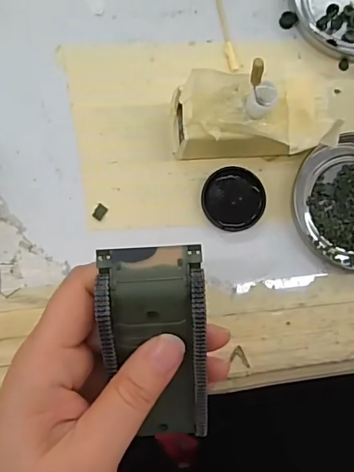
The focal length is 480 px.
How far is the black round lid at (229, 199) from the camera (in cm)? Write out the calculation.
Endpoints: (200, 199), (266, 199)
Physical span ≈ 3.7 cm
Span in the image = 266 − 200 = 66 px
Depth = focal length × physical span ÷ span in the image = 480 × 3.7 ÷ 66 = 26.9 cm
